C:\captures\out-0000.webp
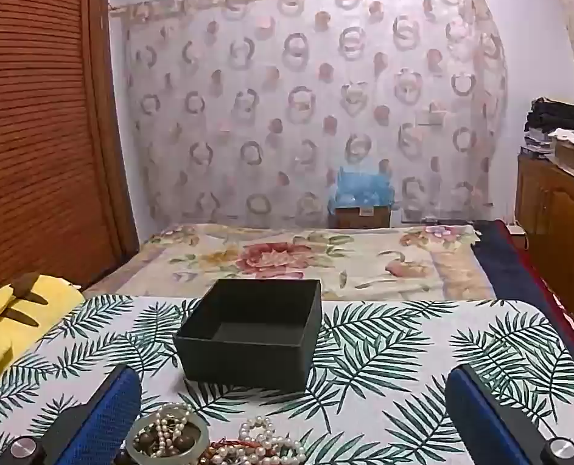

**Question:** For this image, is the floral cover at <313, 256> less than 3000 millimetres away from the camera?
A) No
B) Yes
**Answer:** B) Yes

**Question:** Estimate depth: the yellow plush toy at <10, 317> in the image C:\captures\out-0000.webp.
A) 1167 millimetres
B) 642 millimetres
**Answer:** B) 642 millimetres

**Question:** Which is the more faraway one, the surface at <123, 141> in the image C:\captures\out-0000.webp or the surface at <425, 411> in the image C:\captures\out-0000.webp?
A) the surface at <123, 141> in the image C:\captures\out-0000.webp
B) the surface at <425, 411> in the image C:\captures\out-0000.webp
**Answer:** A) the surface at <123, 141> in the image C:\captures\out-0000.webp

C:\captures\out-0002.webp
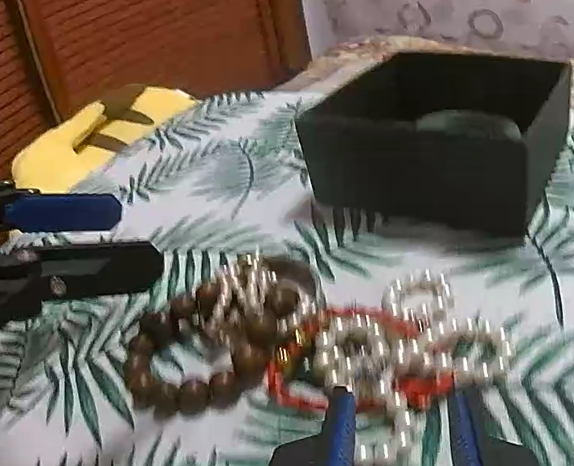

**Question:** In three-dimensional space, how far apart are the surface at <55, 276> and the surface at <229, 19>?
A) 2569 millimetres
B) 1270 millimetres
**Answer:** B) 1270 millimetres

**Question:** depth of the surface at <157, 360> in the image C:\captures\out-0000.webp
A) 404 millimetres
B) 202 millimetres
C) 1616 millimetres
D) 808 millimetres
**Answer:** A) 404 millimetres

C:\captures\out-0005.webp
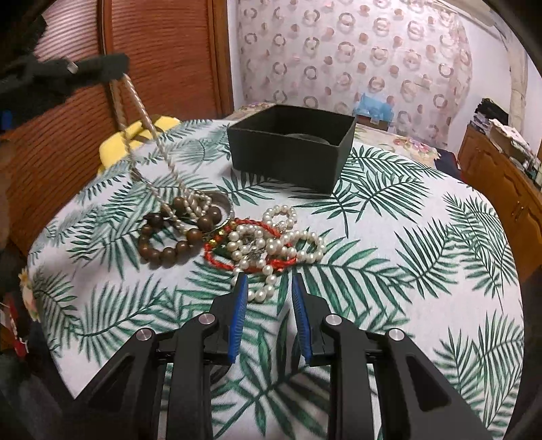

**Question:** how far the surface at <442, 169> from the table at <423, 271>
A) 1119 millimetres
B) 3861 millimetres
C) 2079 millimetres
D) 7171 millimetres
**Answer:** A) 1119 millimetres

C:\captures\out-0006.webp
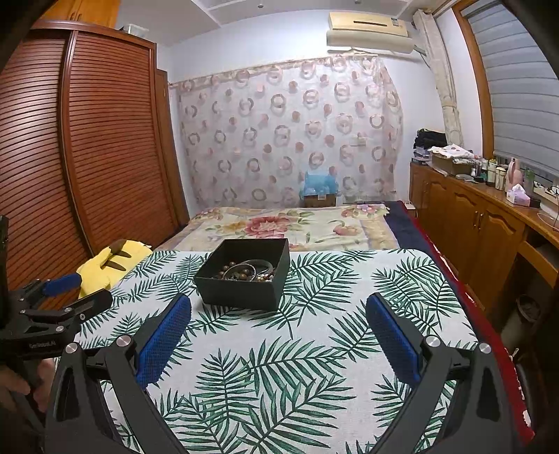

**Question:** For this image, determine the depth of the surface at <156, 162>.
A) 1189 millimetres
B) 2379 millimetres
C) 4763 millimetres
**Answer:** A) 1189 millimetres

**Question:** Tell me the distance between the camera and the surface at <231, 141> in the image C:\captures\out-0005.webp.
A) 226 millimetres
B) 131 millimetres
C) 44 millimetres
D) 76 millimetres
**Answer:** A) 226 millimetres

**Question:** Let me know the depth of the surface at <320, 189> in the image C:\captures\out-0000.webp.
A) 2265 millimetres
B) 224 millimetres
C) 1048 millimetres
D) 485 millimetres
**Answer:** A) 2265 millimetres

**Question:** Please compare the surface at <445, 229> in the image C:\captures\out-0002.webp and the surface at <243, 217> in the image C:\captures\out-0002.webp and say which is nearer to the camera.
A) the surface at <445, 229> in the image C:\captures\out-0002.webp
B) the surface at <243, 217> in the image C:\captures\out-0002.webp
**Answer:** A) the surface at <445, 229> in the image C:\captures\out-0002.webp

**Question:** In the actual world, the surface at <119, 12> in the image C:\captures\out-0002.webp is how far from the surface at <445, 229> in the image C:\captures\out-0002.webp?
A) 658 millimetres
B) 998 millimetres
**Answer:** B) 998 millimetres

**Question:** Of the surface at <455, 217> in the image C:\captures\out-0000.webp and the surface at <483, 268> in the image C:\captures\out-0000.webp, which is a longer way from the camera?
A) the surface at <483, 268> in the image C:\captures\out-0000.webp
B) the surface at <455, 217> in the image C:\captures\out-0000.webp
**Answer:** B) the surface at <455, 217> in the image C:\captures\out-0000.webp

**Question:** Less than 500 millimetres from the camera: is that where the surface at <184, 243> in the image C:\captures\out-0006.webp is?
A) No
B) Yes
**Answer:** A) No

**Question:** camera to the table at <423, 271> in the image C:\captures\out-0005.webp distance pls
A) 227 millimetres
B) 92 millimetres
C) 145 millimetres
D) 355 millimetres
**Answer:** C) 145 millimetres

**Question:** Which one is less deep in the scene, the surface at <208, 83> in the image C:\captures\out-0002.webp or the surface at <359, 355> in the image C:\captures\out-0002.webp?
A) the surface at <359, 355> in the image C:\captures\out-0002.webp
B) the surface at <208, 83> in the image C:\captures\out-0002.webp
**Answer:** A) the surface at <359, 355> in the image C:\captures\out-0002.webp

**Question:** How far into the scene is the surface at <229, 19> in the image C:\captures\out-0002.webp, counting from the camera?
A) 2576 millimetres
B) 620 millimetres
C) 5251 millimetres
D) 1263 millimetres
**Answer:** D) 1263 millimetres

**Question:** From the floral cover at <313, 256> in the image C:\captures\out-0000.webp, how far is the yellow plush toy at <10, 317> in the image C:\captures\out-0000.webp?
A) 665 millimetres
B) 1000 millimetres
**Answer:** B) 1000 millimetres

